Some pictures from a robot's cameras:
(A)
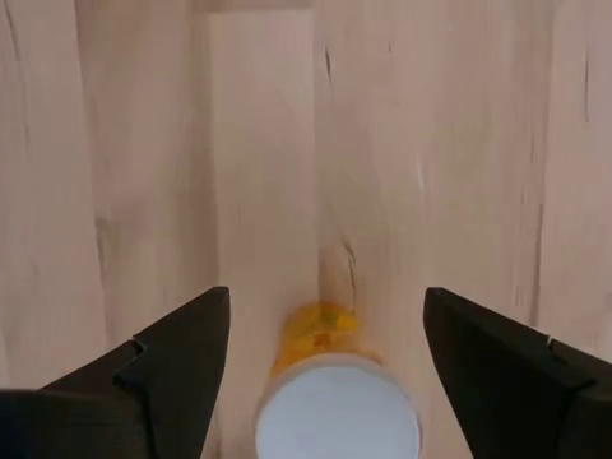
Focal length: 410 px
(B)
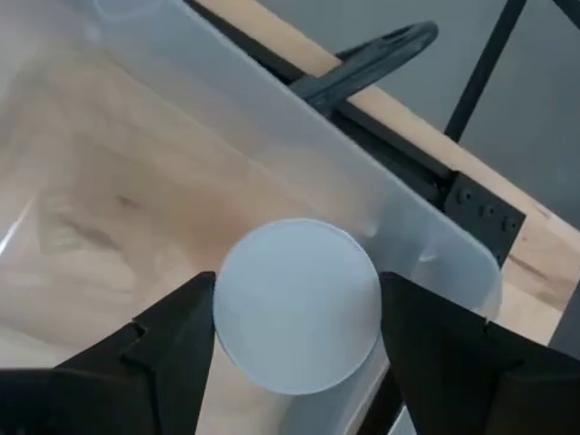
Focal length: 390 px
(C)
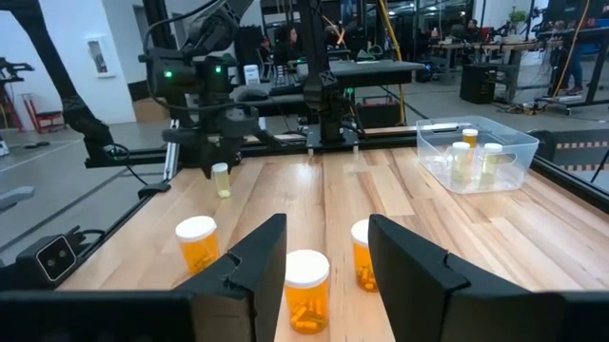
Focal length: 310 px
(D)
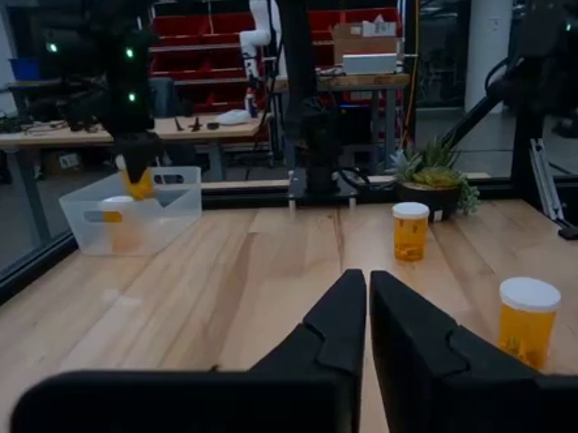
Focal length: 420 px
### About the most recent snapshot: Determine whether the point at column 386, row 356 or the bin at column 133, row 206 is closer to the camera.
the point at column 386, row 356

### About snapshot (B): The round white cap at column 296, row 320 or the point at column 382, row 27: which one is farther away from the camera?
the point at column 382, row 27

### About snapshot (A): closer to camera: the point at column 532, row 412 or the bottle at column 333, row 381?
the point at column 532, row 412

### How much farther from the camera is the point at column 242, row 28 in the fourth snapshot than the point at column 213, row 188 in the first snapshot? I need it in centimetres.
338.2cm

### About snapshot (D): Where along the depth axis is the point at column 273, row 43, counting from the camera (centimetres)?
about 227.5cm

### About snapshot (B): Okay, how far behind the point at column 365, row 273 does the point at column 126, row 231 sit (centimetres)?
about 6.7cm

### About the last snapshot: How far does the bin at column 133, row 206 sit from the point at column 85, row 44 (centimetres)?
about 20.8cm

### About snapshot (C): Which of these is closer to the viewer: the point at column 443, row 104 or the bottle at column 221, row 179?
the bottle at column 221, row 179

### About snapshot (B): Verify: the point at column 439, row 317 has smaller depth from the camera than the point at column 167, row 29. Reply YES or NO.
YES

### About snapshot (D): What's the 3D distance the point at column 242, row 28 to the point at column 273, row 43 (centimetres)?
about 144.8cm

